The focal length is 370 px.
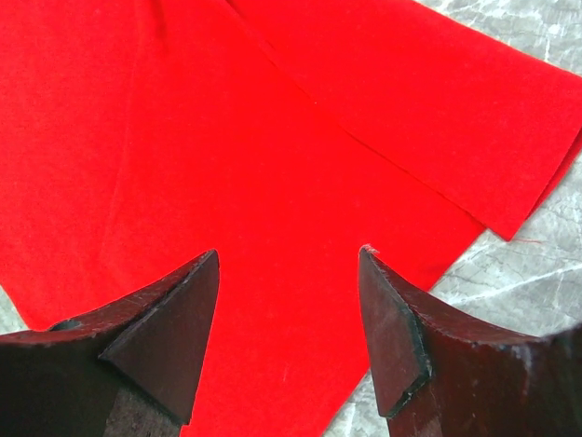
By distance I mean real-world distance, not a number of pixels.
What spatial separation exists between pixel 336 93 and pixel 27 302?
1.008ft

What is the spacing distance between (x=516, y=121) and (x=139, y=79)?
27.3 centimetres

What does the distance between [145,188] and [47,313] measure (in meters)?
0.138

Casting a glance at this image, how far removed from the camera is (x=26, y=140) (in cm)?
33.0

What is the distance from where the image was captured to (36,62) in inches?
12.96

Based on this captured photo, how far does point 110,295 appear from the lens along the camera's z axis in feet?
0.955

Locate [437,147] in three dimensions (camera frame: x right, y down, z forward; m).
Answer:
(0.089, -0.043, 0.221)

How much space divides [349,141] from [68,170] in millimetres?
239

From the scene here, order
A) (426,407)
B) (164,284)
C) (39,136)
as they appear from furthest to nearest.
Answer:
1. (39,136)
2. (164,284)
3. (426,407)

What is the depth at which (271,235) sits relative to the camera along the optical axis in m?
0.253

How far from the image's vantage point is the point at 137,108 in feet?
0.963

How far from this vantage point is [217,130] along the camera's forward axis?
0.887ft

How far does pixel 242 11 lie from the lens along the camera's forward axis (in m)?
0.266

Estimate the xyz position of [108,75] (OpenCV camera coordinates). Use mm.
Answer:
(-152, -119, 305)

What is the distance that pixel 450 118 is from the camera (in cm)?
21.9

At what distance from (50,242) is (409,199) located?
11.52 inches

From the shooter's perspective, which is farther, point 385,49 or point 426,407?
point 385,49

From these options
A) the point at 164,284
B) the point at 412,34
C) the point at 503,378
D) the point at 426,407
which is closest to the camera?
the point at 503,378

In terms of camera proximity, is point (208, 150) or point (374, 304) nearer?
point (374, 304)

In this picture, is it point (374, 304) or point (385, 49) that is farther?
point (385, 49)

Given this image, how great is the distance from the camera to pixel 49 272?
12.24 inches

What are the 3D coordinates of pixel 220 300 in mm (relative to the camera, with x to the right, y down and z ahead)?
(-50, 58, 262)

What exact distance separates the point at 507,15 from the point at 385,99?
88mm
